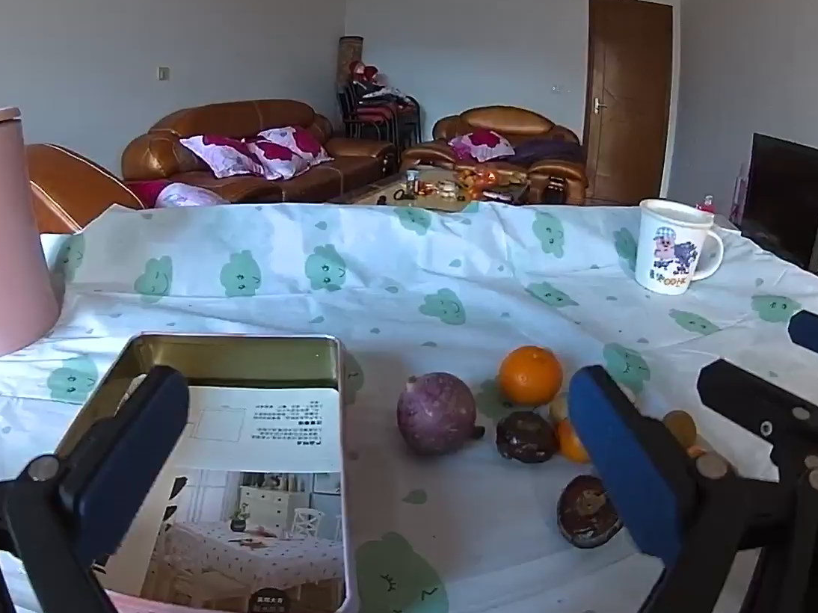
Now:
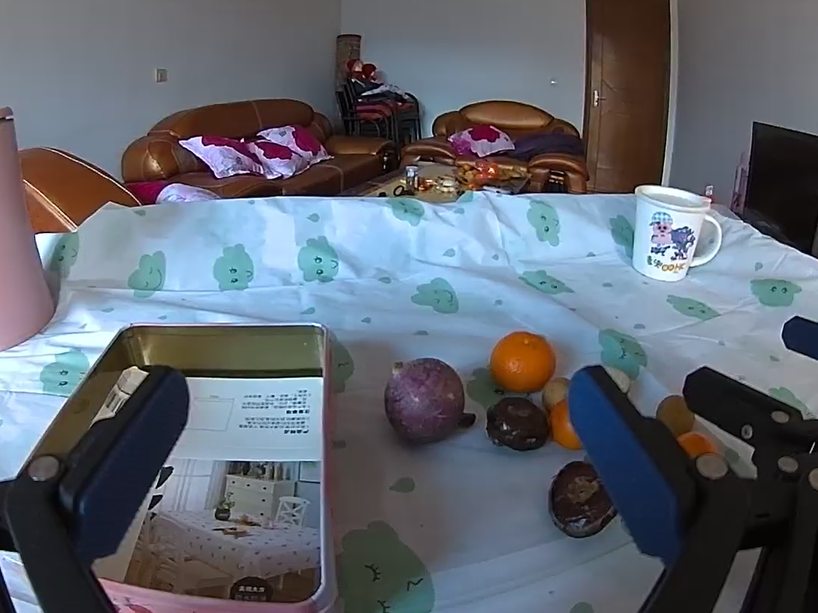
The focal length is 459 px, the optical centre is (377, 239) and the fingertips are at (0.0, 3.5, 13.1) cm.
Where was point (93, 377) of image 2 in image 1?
[104, 385]
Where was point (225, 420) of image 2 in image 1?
[237, 430]
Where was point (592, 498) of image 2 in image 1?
[600, 512]
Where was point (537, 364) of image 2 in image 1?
[545, 378]
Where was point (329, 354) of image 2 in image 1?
[342, 367]
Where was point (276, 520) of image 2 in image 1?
[291, 531]
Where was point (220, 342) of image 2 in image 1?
[231, 352]
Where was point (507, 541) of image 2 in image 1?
[517, 552]
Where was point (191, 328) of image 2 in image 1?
[203, 337]
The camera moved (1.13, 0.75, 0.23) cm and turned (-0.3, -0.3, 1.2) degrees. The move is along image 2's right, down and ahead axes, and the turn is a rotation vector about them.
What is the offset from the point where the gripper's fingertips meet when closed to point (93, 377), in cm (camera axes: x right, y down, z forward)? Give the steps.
Match in image 1: (104, 385)
Lens distortion: too large to triangulate
Depth ~ 23.1 cm
Right of the camera ~ -17.3 cm
Down from the camera ~ 8.4 cm
From the fingertips = (right, down, depth) - fingertips = (-17.3, 8.4, 23.1) - (0.0, 3.5, 13.1) = (-17.3, 4.9, 10.0) cm
If I closed now, would that point be between the fingertips? no
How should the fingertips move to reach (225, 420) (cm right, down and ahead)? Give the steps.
Match in image 1: (237, 430)
Lens distortion: too large to triangulate
Depth ~ 26.3 cm
Right of the camera ~ -9.6 cm
Down from the camera ~ 11.5 cm
From the fingertips = (right, down, depth) - fingertips = (-9.6, 11.5, 26.3) - (0.0, 3.5, 13.1) = (-9.6, 8.0, 13.2) cm
If I closed now, would that point be between the fingertips? no
